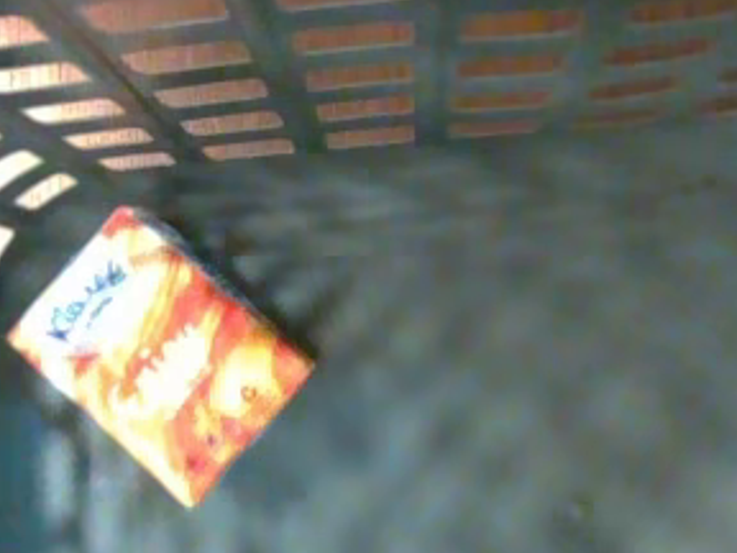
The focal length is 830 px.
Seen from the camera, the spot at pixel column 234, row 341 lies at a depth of 24.0 centimeters.
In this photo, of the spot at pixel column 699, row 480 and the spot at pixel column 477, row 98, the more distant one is the spot at pixel column 699, row 480.
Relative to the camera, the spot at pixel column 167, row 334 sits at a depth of 24.0 centimeters.
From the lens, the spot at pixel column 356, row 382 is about 26.6 centimeters away.
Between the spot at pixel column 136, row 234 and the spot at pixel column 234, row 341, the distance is 4.3 centimeters.
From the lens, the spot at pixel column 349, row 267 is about 26.7 centimeters away.
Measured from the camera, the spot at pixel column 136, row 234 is 24.4 centimeters away.
